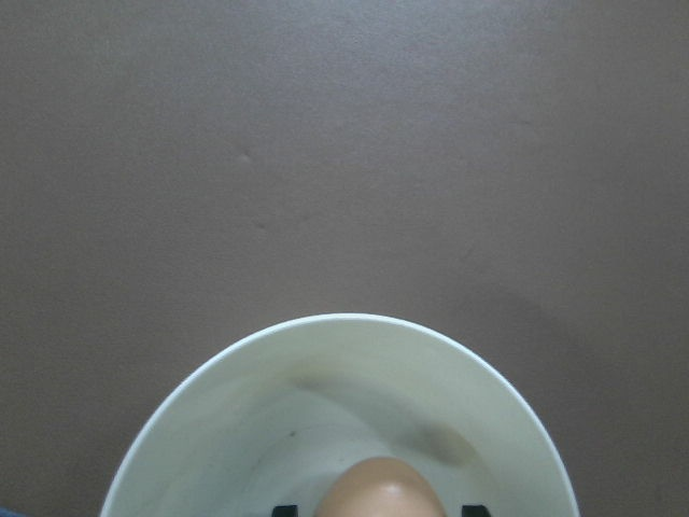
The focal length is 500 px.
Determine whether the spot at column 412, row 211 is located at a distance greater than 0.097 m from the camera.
Yes
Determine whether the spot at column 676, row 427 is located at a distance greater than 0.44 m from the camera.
No
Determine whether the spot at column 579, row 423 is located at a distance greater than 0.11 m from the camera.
Yes
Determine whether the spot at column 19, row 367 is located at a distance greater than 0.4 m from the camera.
No
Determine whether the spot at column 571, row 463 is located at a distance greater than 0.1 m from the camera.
Yes
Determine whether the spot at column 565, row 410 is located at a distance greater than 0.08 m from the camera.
Yes
